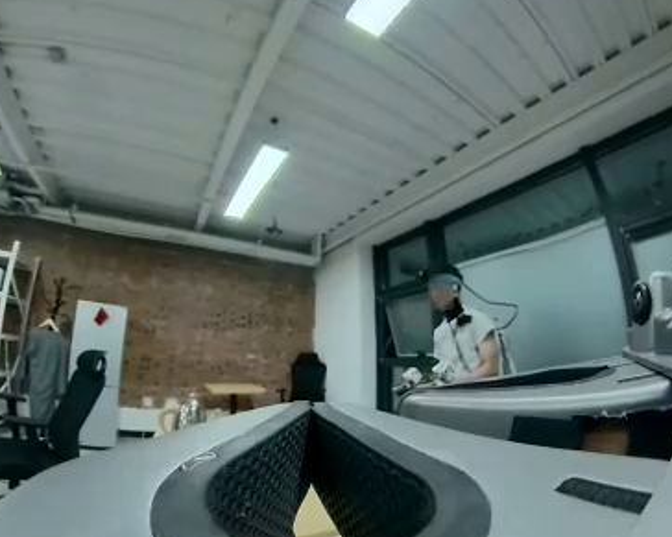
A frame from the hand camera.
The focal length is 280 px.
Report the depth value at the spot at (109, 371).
2.15 m, roughly.
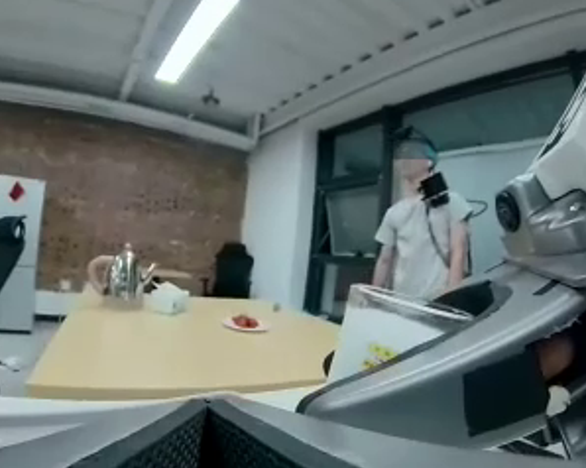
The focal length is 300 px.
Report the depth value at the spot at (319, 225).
3.55 m, roughly.
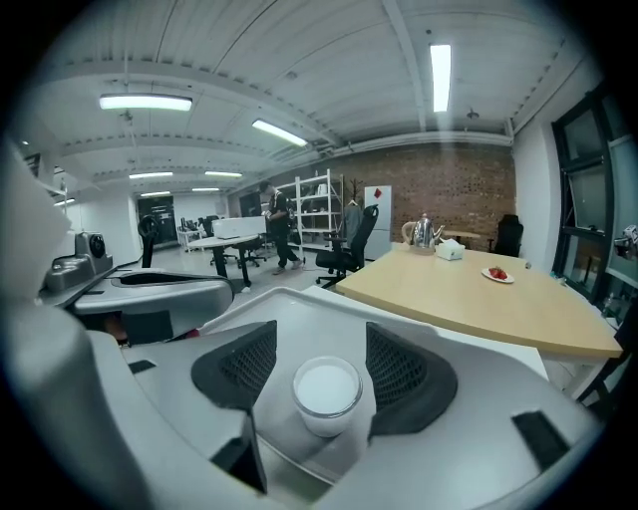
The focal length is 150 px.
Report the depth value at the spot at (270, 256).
3.70 m, roughly.
